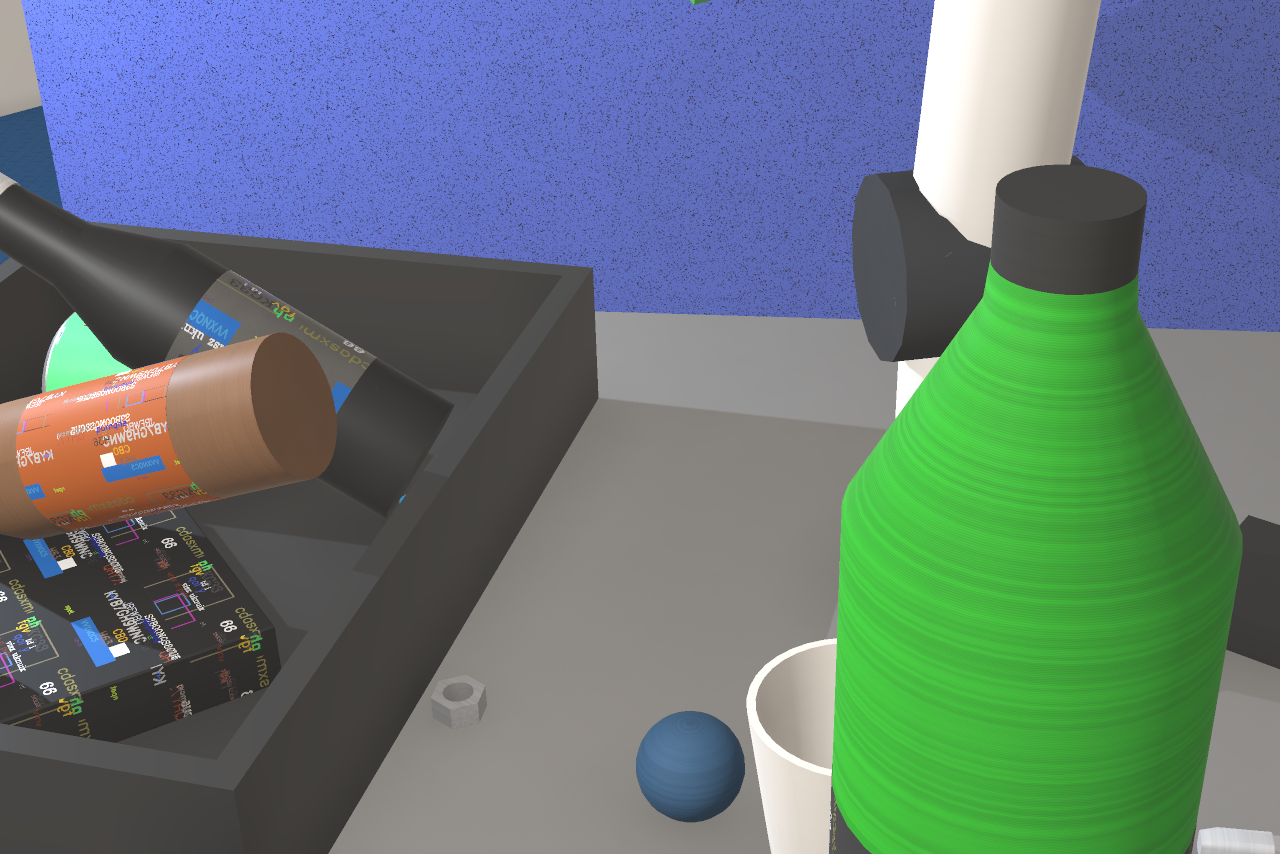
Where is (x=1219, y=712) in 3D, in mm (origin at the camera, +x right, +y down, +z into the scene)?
(227, 112, 702)

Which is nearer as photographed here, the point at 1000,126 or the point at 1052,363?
the point at 1052,363

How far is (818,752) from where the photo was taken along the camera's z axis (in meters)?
0.629

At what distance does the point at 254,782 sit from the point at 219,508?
287 mm

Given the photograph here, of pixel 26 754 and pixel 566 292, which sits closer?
pixel 26 754

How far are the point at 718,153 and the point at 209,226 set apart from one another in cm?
40.1

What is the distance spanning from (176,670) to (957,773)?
1.307 feet

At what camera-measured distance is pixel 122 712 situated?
0.694 metres

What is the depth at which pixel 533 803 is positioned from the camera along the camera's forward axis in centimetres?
66.7

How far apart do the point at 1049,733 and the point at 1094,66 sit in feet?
3.109

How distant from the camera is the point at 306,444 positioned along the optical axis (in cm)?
71.7

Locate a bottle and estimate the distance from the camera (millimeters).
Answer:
[1035,565], 364 millimeters

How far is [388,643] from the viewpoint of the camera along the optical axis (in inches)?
26.84

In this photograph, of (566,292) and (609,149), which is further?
(609,149)

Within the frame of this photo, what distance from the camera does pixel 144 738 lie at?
0.701m

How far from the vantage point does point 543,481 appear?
0.856 m

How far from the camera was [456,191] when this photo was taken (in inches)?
53.00

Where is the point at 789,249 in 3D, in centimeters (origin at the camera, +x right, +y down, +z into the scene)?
(11.2, -13.3, 133.7)
